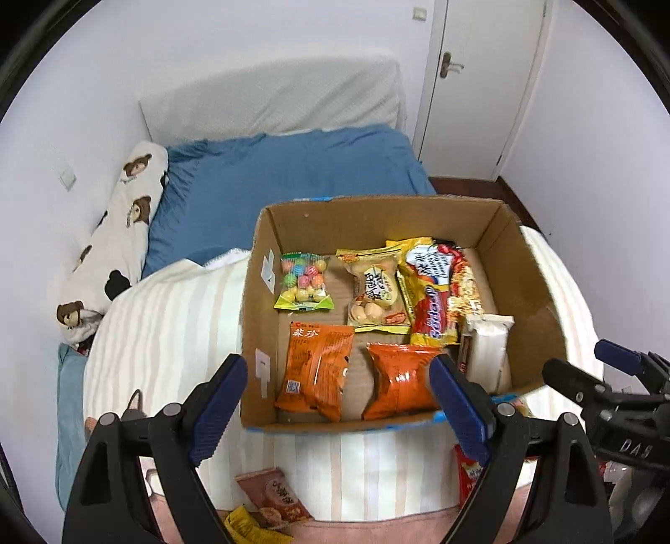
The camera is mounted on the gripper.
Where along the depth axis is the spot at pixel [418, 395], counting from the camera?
23.8 centimetres
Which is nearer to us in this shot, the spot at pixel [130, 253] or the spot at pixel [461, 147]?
the spot at pixel [130, 253]
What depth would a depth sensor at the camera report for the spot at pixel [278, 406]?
25.7 centimetres
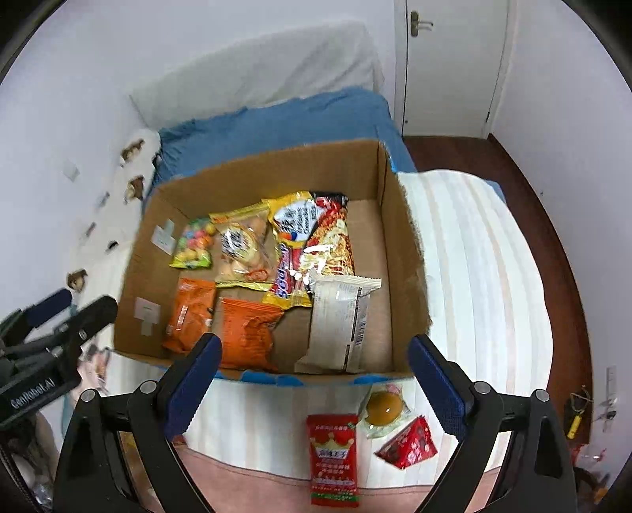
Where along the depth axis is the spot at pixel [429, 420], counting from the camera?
20.4 centimetres
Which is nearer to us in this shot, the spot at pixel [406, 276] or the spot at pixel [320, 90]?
the spot at pixel [406, 276]
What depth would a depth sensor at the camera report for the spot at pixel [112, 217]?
81.8 centimetres
